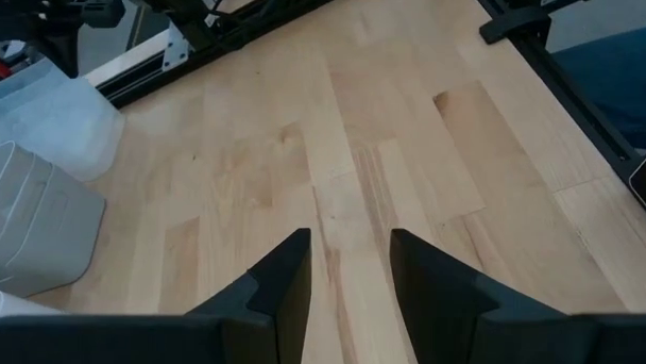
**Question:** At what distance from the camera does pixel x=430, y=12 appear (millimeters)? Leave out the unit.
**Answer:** 416

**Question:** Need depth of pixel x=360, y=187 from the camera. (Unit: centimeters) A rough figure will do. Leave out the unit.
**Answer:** 33

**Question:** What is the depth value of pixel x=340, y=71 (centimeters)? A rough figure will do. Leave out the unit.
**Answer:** 42

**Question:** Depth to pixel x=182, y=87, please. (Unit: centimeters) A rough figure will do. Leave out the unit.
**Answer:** 55

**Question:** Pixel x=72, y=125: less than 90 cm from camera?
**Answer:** Yes

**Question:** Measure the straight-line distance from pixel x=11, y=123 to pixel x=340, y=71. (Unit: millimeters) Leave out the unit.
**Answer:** 546

